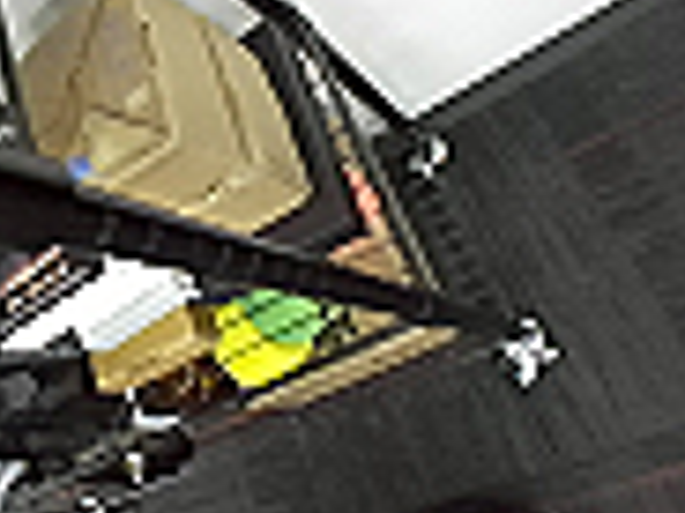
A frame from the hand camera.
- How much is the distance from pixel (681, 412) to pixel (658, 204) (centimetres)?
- I'd say 30.6 cm.
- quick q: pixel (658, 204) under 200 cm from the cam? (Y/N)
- Y.
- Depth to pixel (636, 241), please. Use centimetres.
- Approximately 106.9 cm.
